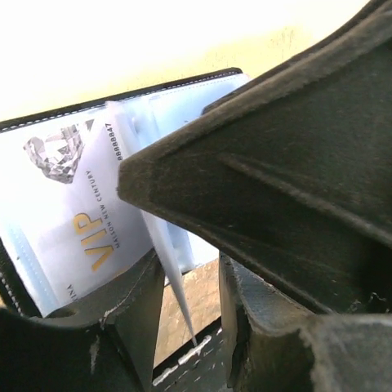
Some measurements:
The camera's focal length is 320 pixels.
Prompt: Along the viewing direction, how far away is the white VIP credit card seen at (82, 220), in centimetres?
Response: About 14.0 cm.

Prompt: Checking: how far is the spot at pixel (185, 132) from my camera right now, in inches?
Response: About 3.1 in.

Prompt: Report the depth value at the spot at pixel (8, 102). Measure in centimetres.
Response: About 13.0 cm.

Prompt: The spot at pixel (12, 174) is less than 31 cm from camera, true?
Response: Yes.

